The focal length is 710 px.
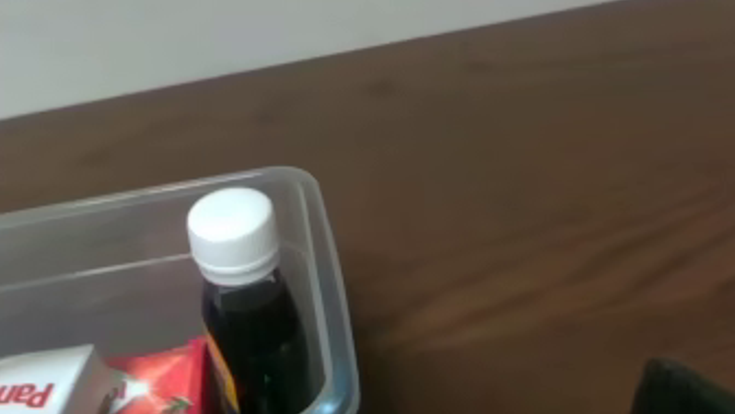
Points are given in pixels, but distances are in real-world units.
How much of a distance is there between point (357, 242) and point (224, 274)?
0.171 m

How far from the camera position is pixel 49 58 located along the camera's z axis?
566mm

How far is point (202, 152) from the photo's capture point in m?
0.478

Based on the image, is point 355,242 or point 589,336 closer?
point 589,336

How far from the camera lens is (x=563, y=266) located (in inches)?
14.11

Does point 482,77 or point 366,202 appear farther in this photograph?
point 482,77

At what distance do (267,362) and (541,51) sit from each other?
1.297 feet

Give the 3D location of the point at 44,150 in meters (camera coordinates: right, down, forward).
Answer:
(-0.240, -0.042, 0.501)

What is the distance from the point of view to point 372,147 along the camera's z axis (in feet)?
1.511

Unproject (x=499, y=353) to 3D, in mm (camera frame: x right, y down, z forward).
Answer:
(55, 62, 317)

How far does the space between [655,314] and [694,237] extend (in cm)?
6.1

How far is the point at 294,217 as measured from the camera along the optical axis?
257 millimetres

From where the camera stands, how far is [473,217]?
1.293ft

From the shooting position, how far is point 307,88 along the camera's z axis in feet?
1.768

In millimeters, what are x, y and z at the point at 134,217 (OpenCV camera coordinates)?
(-91, 4, 269)

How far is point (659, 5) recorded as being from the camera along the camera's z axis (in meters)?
0.600

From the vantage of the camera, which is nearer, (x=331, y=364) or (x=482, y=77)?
(x=331, y=364)

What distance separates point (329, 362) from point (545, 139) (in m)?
0.290

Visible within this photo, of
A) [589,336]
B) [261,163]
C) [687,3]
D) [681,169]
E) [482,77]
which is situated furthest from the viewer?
[687,3]

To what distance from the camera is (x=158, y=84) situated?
59.5 centimetres

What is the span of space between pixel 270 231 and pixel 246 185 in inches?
1.97

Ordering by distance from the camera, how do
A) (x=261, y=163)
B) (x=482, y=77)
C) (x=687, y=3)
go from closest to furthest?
(x=261, y=163) < (x=482, y=77) < (x=687, y=3)

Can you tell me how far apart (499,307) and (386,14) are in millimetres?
331
